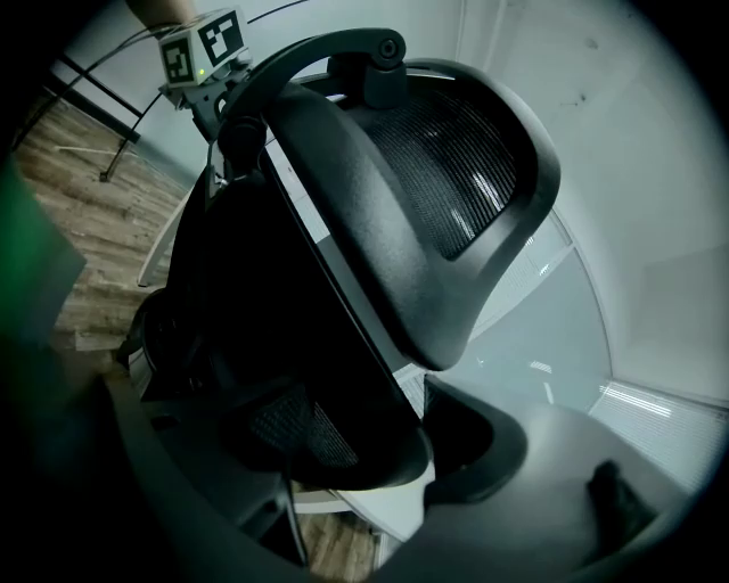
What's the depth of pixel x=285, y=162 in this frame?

69.3 inches

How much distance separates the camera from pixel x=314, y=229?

40.0 inches

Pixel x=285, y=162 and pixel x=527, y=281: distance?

107.2 inches

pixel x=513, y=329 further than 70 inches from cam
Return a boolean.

false

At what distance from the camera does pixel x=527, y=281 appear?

32.1 inches

